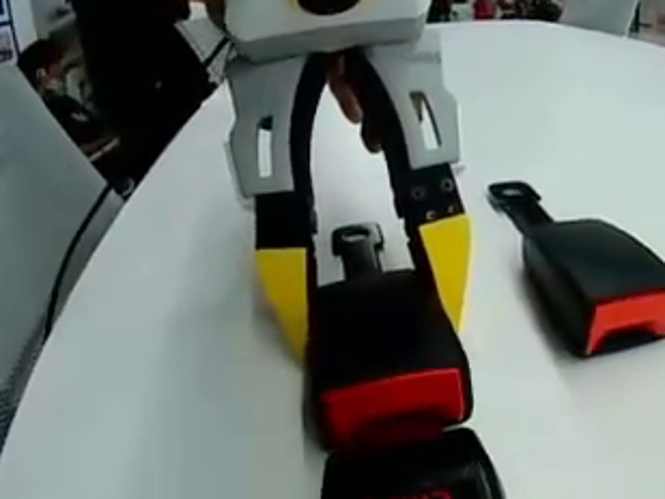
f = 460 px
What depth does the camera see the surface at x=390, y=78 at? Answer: 182 mm
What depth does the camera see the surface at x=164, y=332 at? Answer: 228 mm
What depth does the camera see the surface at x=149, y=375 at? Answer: 201 mm
